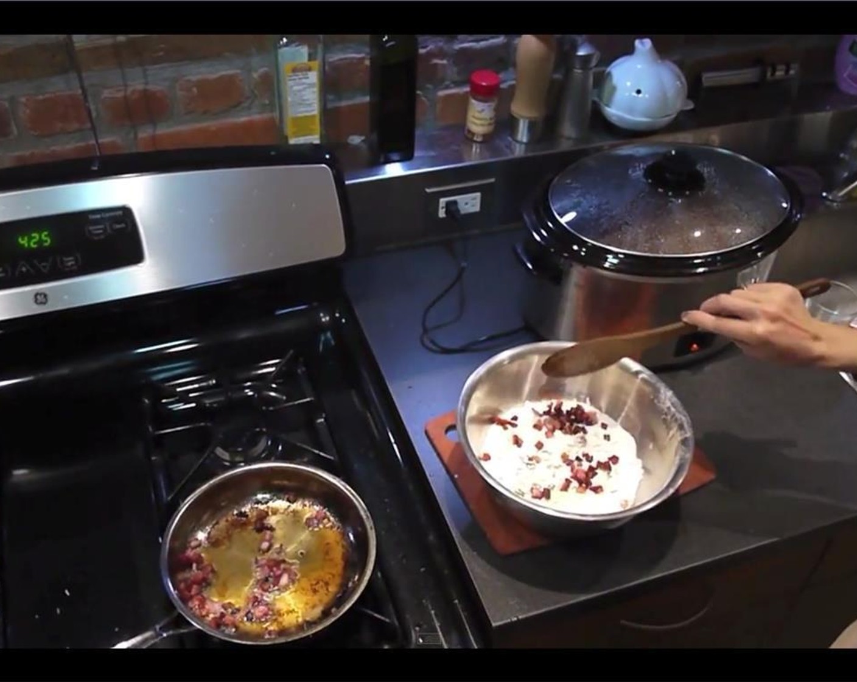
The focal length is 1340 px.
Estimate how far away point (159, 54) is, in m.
1.695
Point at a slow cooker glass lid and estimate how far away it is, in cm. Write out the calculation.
Position in the image: (668, 200)
Edge pixels: (548, 198), (790, 201)
Size in pixels = √((790 - 548)² + (201 - 198)²) = 242 px
True size ≈ 29.4 cm
Depth = focal length × true size / size in pixels = 1340 × 29.4 / 242 = 162.8 cm
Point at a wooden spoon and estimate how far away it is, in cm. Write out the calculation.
Position in the image: (632, 343)
Edge pixels: (542, 369), (829, 284)
Size in pixels = √((829 - 542)² + (369 - 284)²) = 299 px
True size ≈ 34.6 cm
Depth = focal length × true size / size in pixels = 1340 × 34.6 / 299 = 155.1 cm
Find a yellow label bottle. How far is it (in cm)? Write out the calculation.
Position in the image: (300, 89)
Edge pixels: (298, 36), (302, 143)
Size in pixels = √((302 - 298)² + (143 - 36)²) = 107 px
True size ≈ 13.9 cm
Depth = focal length × true size / size in pixels = 1340 × 13.9 / 107 = 174.1 cm
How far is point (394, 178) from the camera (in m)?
1.806
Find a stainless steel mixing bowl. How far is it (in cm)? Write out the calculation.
Position in the image: (603, 394)
Edge pixels: (461, 398), (692, 455)
Size in pixels = √((692 - 461)² + (455 - 398)²) = 238 px
True size ≈ 28.1 cm
Depth = focal length × true size / size in pixels = 1340 × 28.1 / 238 = 158.2 cm
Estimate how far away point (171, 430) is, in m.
1.637
